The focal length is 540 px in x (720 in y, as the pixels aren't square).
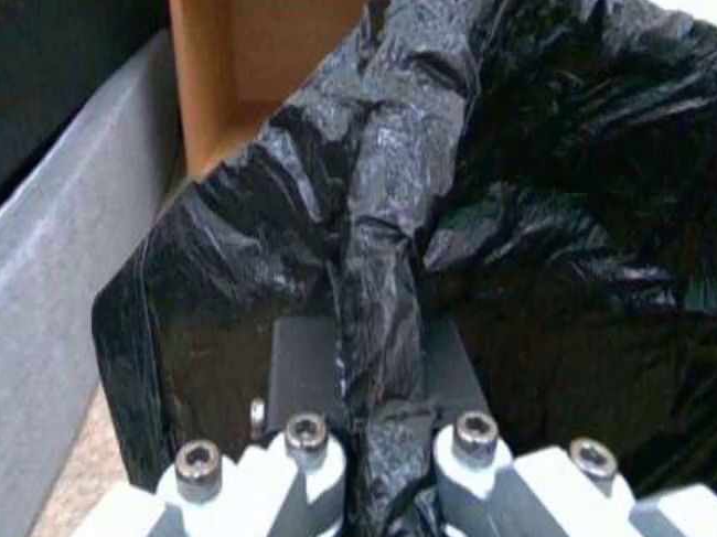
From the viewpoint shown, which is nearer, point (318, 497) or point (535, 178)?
point (318, 497)

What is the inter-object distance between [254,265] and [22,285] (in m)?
0.396

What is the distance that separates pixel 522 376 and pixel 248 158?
0.411 feet

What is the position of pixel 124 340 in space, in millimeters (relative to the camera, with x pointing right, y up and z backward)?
(-75, -17, -166)

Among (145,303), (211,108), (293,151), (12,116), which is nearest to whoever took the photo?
(293,151)

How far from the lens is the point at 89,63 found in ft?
2.135

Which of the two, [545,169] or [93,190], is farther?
[93,190]

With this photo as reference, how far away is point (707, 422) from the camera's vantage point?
20.9 centimetres

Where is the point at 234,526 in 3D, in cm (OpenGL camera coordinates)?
(-1.8, -2.8, -7.6)

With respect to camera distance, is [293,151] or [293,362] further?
[293,151]

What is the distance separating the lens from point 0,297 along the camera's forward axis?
1.340 ft

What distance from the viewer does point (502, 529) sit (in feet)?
0.291

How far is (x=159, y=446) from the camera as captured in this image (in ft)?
0.548

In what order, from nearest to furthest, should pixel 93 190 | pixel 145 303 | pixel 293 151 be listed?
pixel 293 151
pixel 145 303
pixel 93 190

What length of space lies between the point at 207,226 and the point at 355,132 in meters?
0.046

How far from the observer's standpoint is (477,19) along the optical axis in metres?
0.148

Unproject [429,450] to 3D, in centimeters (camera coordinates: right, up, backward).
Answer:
(1.3, -2.5, -9.8)

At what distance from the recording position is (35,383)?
17.90 inches

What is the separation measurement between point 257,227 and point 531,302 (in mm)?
108

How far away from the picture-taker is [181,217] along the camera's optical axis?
0.147 m

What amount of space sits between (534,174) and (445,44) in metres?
0.064

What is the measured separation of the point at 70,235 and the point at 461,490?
535mm

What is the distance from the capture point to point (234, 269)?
0.466ft
